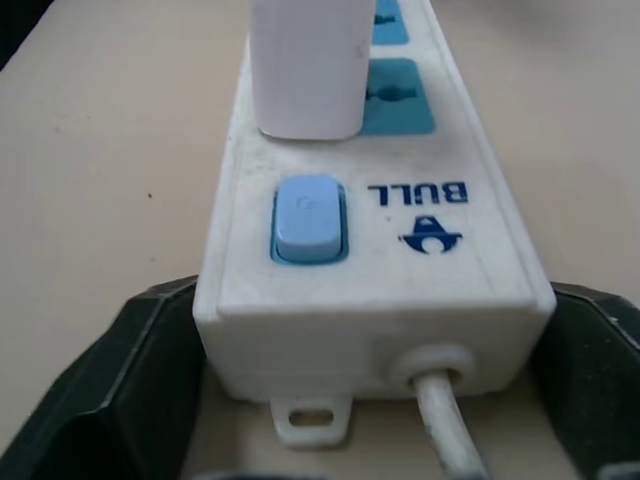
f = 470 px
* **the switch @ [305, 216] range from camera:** 7.7 centimetres
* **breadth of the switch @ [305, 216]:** 1.2 centimetres
